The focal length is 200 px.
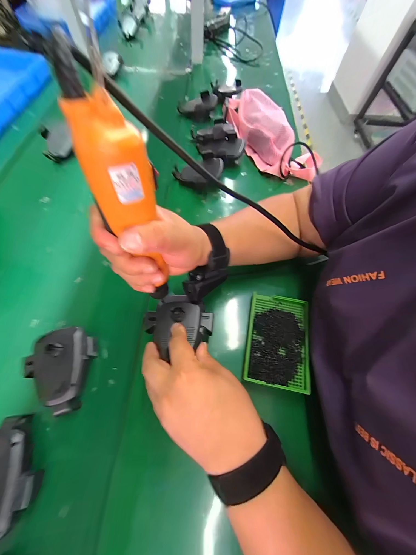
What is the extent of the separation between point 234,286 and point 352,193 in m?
0.222

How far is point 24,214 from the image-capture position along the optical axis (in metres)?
0.467

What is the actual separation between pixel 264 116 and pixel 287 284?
43.0 centimetres

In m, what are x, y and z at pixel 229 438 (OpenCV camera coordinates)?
(0.018, 0.135, 0.172)

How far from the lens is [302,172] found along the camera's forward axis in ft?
1.587

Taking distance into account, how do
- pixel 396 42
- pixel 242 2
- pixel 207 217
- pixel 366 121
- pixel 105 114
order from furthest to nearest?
1. pixel 366 121
2. pixel 396 42
3. pixel 242 2
4. pixel 207 217
5. pixel 105 114

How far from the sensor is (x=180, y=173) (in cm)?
49.1

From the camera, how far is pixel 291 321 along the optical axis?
0.329 meters

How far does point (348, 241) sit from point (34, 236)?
2.092 feet

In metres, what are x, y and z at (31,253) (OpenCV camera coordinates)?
(-0.431, -0.059, 0.501)

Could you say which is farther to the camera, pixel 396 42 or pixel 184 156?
pixel 396 42

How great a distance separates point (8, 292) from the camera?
19.24 inches

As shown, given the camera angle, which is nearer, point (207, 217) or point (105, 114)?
point (105, 114)

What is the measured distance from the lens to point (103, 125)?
0.371ft

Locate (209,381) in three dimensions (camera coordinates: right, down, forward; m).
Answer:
(0.001, 0.100, 0.196)

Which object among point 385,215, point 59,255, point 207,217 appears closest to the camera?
point 385,215

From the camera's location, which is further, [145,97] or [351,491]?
[145,97]

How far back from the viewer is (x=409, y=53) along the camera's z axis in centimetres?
128.2

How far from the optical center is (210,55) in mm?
833

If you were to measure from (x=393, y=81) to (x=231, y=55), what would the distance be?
126.2cm

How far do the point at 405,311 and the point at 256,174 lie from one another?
0.443 meters

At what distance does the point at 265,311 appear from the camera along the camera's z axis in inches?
13.46

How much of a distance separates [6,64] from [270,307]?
3.310 feet
